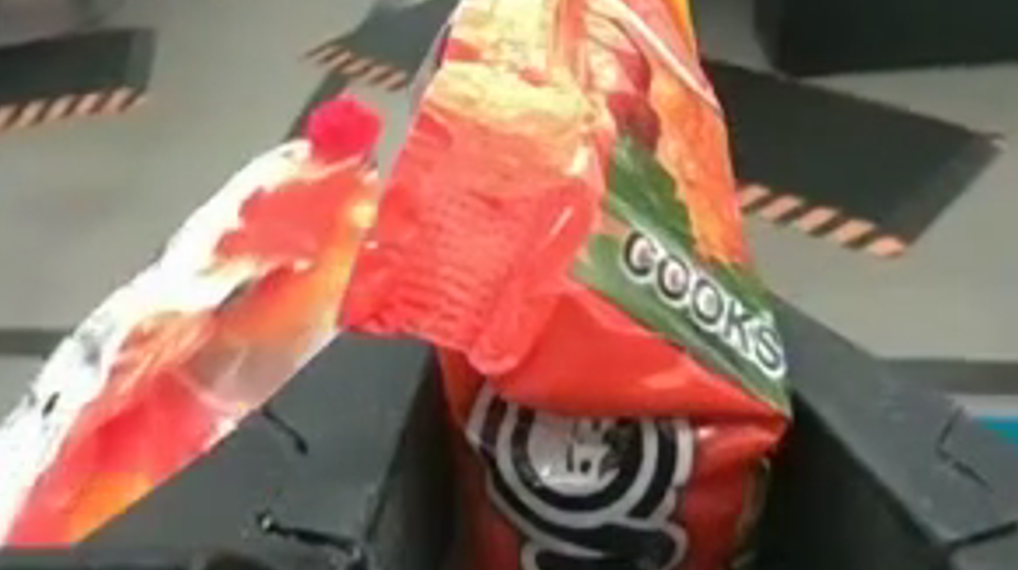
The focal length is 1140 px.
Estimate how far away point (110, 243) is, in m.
1.962
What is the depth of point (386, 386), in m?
0.079
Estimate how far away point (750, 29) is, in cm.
254.9
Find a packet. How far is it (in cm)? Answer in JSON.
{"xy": [557, 250], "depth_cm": 8.2}
